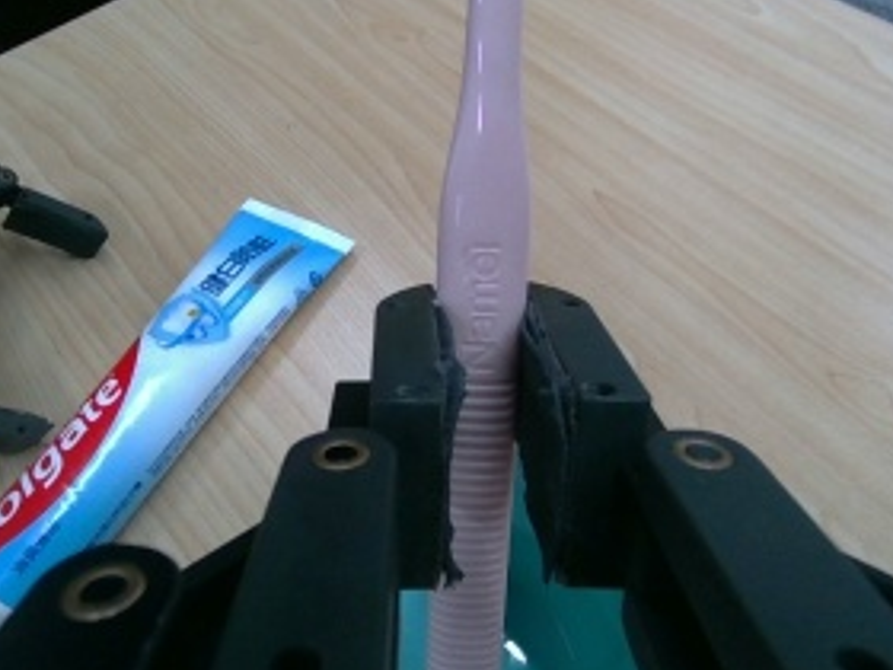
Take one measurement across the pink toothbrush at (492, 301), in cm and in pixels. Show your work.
Actual size: about 1.1 cm
Endpoints: (440, 300), (523, 302)
Size in the image = sqrt((523 - 440)^2 + (302 - 300)^2) = 83 px
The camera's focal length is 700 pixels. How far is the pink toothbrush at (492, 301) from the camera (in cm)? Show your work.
Depth = focal length * actual size / size in the image = 700 * 1.1 / 83 = 9.3 cm
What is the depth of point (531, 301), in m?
0.106
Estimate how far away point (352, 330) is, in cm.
29.5
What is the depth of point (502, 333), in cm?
9.6
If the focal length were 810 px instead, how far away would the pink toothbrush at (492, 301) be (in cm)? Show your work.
Depth = focal length * actual size / size in the image = 810 * 1.1 / 83 = 10.7 cm
